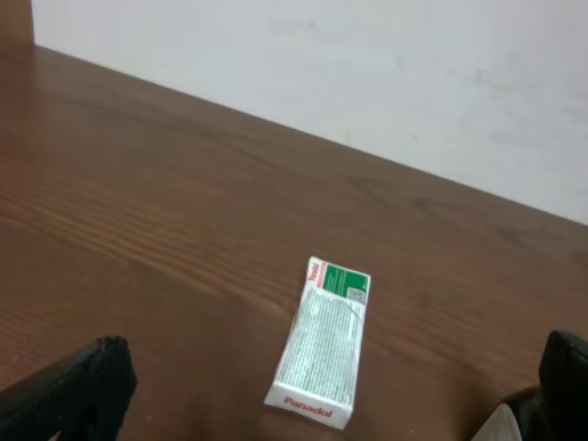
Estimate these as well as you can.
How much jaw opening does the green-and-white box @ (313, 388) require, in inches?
Roughly 1.8 inches.

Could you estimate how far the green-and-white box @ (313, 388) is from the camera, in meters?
The camera is 0.251 meters from the green-and-white box @ (313, 388).

